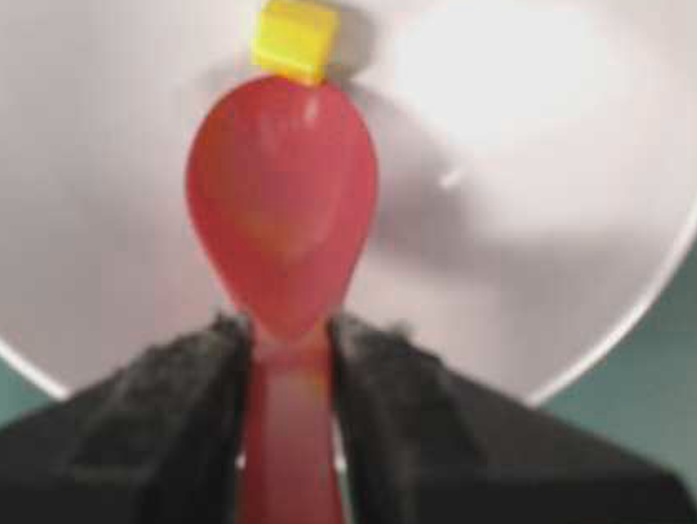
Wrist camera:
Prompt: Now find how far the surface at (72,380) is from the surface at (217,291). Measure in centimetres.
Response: Somewhere around 3.7 centimeters.

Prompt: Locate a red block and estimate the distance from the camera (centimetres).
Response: I can't spot any red block.

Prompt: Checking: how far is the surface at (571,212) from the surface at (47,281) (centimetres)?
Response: 10.2 centimeters or so.

